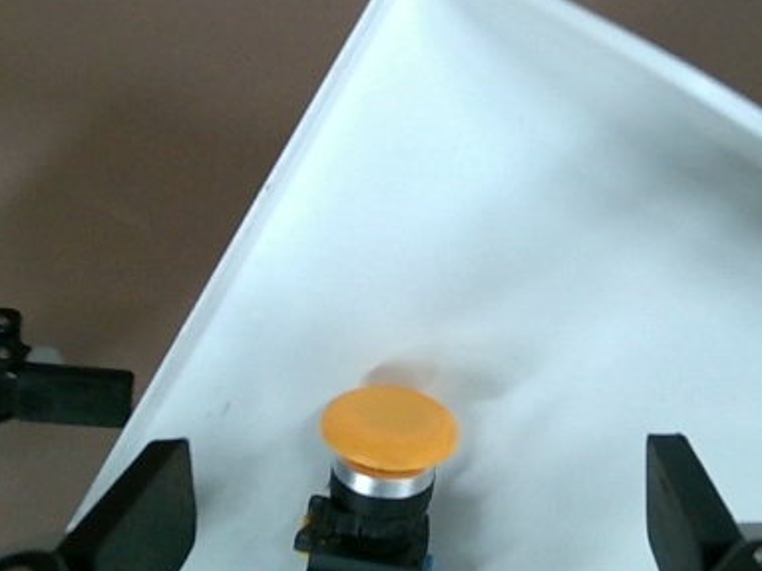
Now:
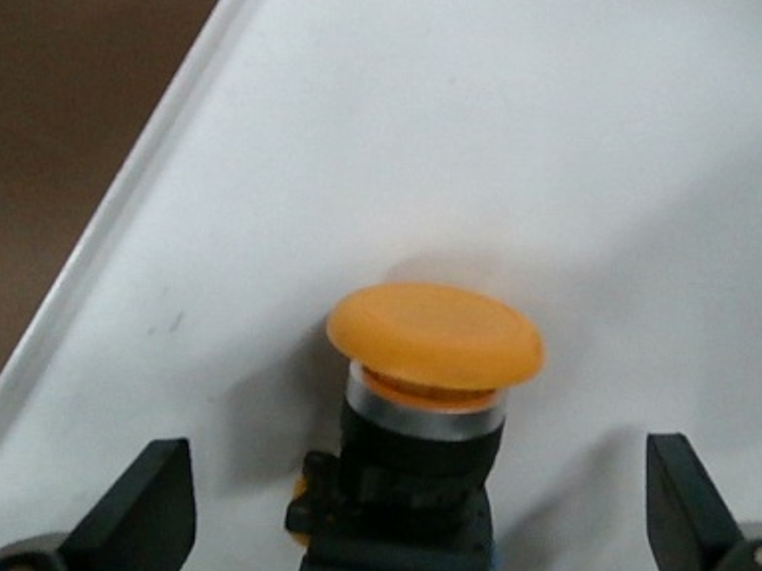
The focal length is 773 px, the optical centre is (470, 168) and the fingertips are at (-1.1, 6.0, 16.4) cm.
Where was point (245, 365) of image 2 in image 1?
[270, 437]
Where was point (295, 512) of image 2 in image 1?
[301, 538]
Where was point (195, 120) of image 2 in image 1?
[236, 279]
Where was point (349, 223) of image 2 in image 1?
[337, 346]
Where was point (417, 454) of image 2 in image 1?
[373, 506]
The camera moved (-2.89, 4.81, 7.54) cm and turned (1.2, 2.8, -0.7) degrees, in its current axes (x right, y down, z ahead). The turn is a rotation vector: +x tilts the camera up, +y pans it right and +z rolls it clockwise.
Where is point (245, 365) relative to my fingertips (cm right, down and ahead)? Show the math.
Same point in image 1: (270, 437)
Lens distortion: small
With the camera's turn undone = (270, 437) rotated by (-1.2, -2.8, 0.7) degrees = (224, 457)
Disparity in y = 457 − 365 = 92 px
Pixels from centre = 457 − 168 = 289 px
Depth = (focal length × move down − pixels from centre × move ahead) ÷ disparity = (773 × 4.81 − 289 × 7.54) ÷ 92 = (3718.13 − 2179.06) ÷ 92 = 1539.07 ÷ 92 = 16.7 cm
Right of the camera = (x − centre x) × depth ÷ focal length = (245 − 470) × 16.7 ÷ 773 = -4.9 cm
Down from the camera = (y − centre y) × depth ÷ focal length = (365 − 168) × 16.7 ÷ 773 = 4.3 cm
Offset = (right, down, depth) − fingertips = (-4.9, 4.3, 16.7) − (-1.1, 6.0, 16.4) = (-3.8, -1.7, 0.3) cm
Is that point where the fingertips would close? maybe
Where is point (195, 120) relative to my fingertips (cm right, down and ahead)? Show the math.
Same point in image 1: (236, 279)
Lens distortion: small
With the camera's turn undone = (236, 279) rotated by (-1.2, -2.8, 0.7) degrees = (192, 294)
Disparity in y = 294 − 120 = 174 px
Pixels from centre = 294 − 168 = 126 px
Depth = (focal length × move down − pixels from centre × move ahead) ÷ disparity = (773 × 4.81 − 126 × 7.54) ÷ 174 = (3718.13 − 950.04) ÷ 174 = 2768.09 ÷ 174 = 15.9 cm
Right of the camera = (x − centre x) × depth ÷ focal length = (195 − 470) × 15.9 ÷ 773 = -5.7 cm
Down from the camera = (y − centre y) × depth ÷ focal length = (120 − 168) × 15.9 ÷ 773 = -1.0 cm
Offset = (right, down, depth) − fingertips = (-5.7, -1.0, 15.9) − (-1.1, 6.0, 16.4) = (-4.6, -7.0, -0.5) cm
Is that point where the fingertips would close? no
